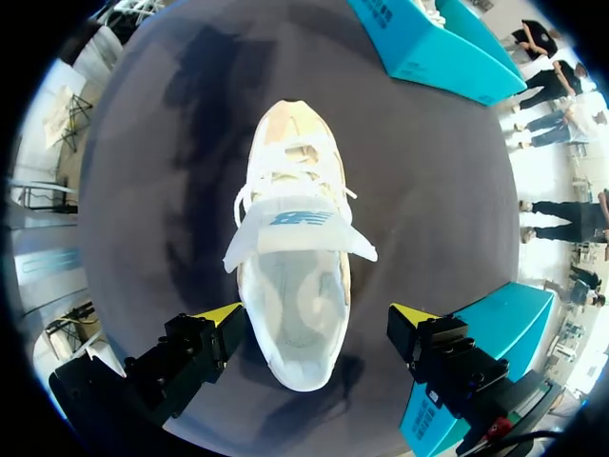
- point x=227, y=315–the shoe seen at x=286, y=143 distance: 137 mm
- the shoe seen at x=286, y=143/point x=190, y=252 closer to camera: the shoe seen at x=286, y=143
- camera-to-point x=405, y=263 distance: 255 mm
